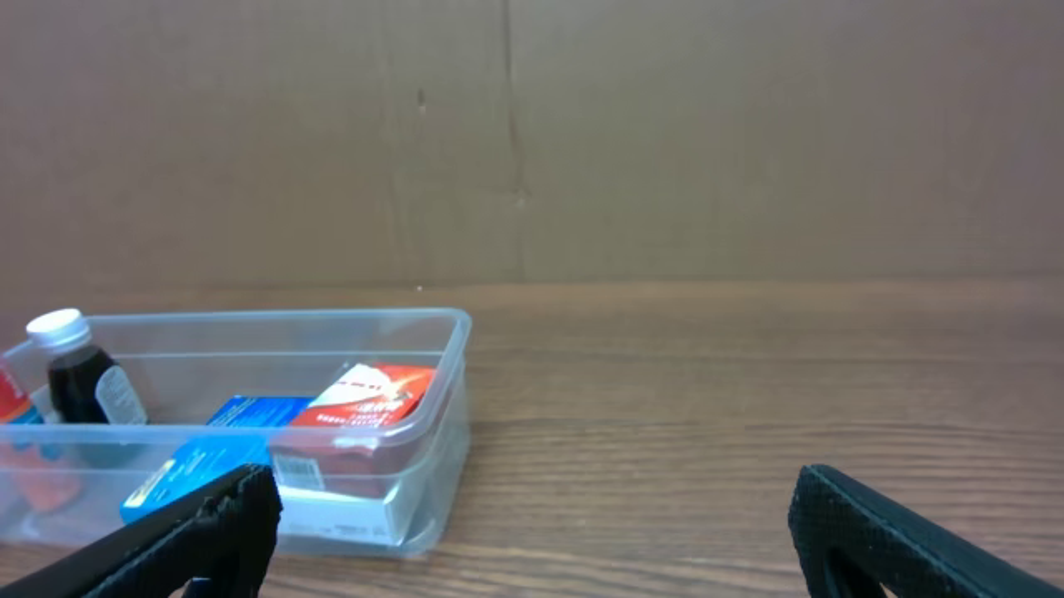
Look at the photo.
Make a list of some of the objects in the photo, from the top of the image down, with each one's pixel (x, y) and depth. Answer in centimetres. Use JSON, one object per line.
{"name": "clear plastic bin", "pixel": [183, 367], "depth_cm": 42.3}
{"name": "dark bottle with white cap", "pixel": [87, 386], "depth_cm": 37.7}
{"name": "red and white box", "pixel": [374, 396], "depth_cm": 32.9}
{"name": "blue box", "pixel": [198, 462], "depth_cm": 28.5}

